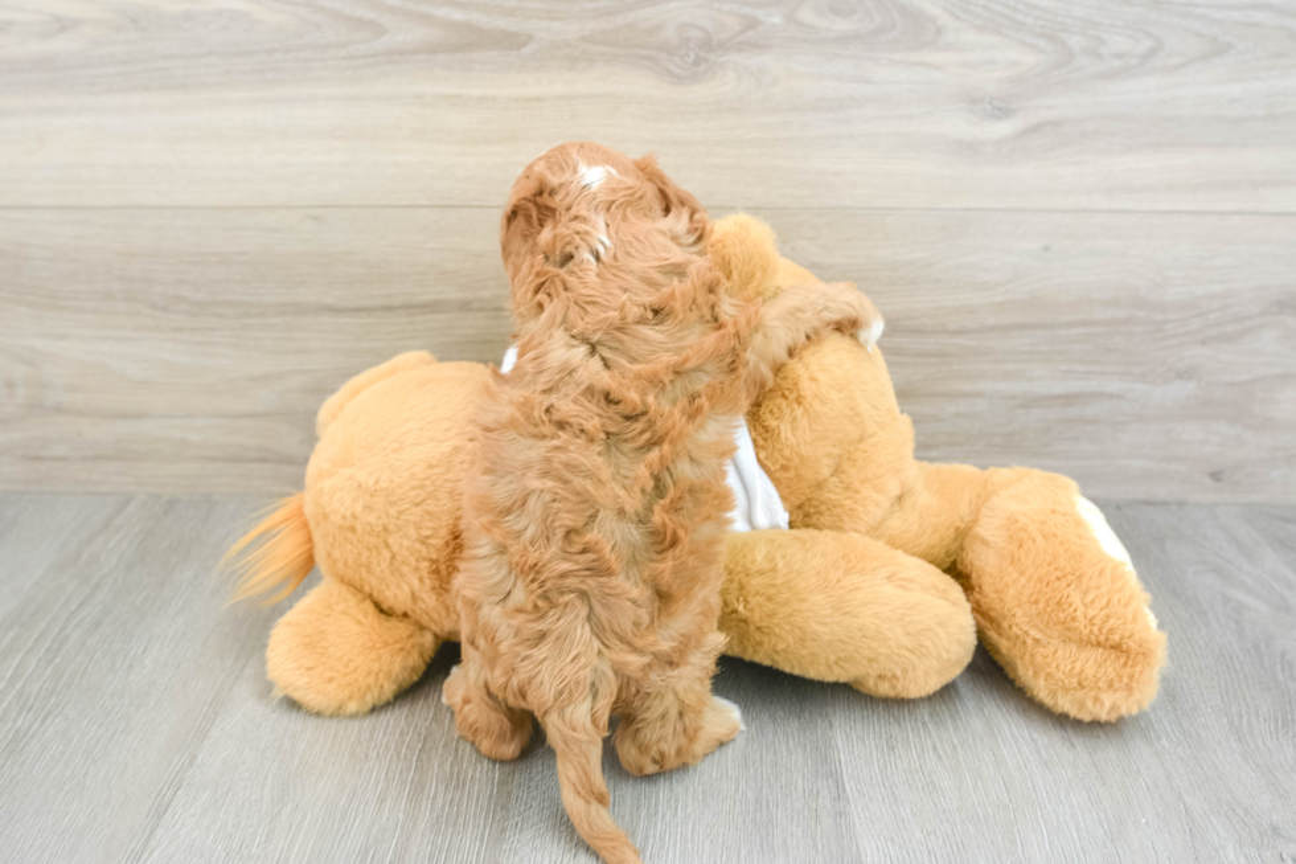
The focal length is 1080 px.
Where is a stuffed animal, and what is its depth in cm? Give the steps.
Location: (783, 586)
Endpoints: (241, 540), (1134, 573)
Apparent size = √((1134 - 241)² + (573 - 540)²) = 894 px
Real size ≈ 47.0 cm
Distance = focal length × real size / apparent size = 1080 × 47.0 / 894 = 56.8 cm
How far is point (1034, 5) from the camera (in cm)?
62.1
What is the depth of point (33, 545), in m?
0.73
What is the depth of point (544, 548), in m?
0.47
